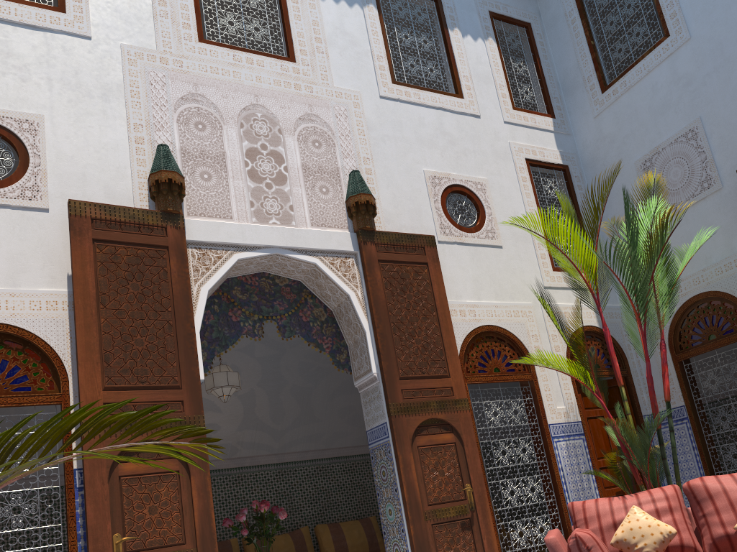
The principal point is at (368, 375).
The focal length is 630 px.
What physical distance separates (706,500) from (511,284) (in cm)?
204

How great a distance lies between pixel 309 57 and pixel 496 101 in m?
1.62

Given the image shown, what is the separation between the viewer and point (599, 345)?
4801 mm

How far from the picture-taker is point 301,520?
5.74 metres

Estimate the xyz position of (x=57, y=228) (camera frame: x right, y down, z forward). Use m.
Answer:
(-1.57, -0.75, 3.19)

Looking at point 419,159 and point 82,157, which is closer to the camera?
point 82,157

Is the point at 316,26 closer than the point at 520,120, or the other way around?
the point at 316,26

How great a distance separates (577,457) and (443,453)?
1.13 metres

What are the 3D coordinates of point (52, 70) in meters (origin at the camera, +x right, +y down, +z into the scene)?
(-1.71, -1.66, 3.42)

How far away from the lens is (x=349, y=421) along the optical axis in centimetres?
624

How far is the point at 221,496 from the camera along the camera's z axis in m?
5.47

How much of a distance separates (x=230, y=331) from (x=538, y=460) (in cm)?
225

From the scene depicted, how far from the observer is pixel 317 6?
443 cm

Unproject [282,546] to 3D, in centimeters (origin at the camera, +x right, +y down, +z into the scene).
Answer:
(-73, 145, 534)

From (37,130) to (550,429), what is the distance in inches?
139

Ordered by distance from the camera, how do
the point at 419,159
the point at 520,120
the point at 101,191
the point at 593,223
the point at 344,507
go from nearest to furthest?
the point at 101,191 → the point at 593,223 → the point at 419,159 → the point at 520,120 → the point at 344,507

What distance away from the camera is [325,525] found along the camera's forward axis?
5.67m

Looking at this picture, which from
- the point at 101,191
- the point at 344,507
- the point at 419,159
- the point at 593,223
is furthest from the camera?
the point at 344,507

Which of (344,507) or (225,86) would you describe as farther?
(344,507)

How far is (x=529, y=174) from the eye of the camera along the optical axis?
4.96 metres

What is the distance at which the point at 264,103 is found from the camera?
399 cm

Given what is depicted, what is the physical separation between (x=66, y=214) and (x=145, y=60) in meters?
1.14

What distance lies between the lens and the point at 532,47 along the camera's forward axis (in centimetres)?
548
